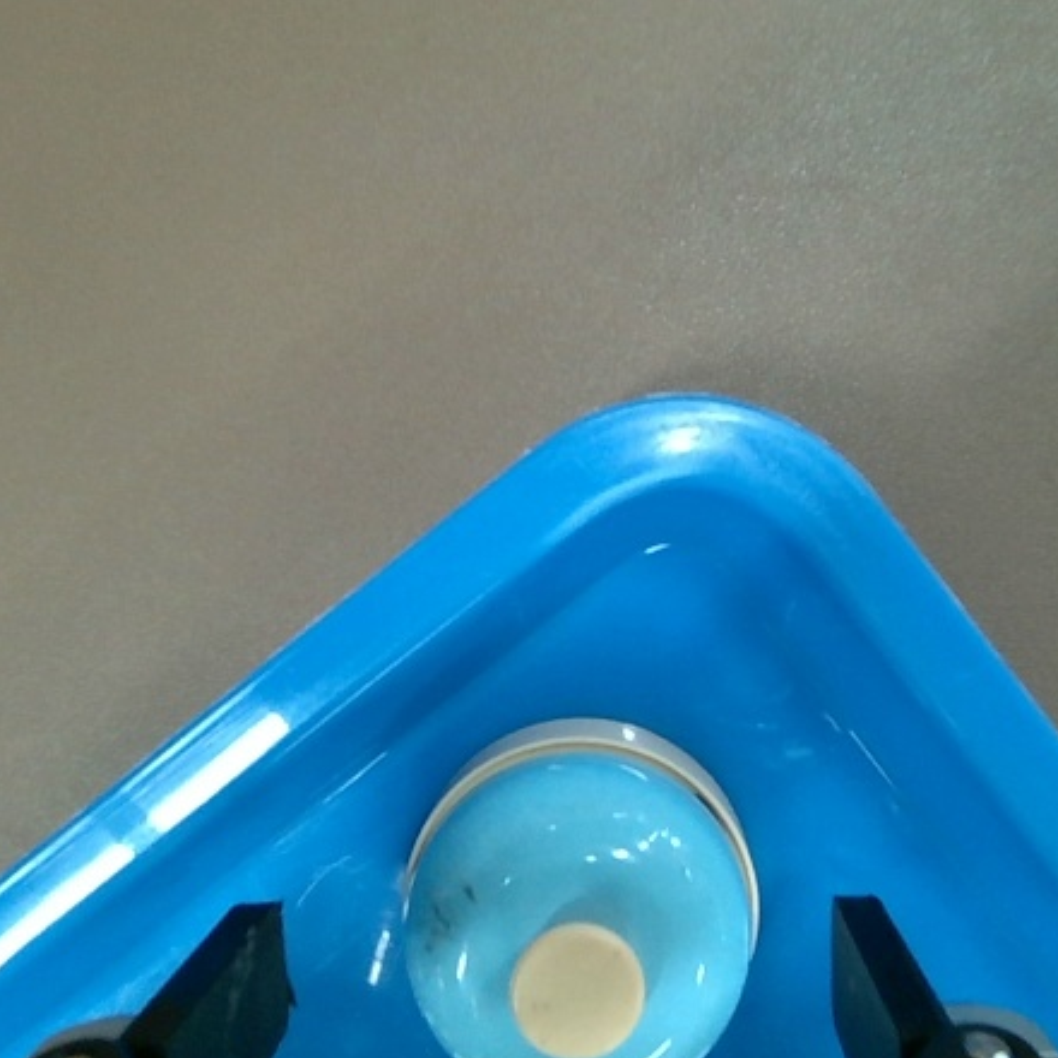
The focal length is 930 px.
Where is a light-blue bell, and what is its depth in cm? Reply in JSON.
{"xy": [578, 948], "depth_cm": 13.5}
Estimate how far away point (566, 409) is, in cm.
17.6
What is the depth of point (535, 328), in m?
0.175
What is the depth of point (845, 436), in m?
0.176
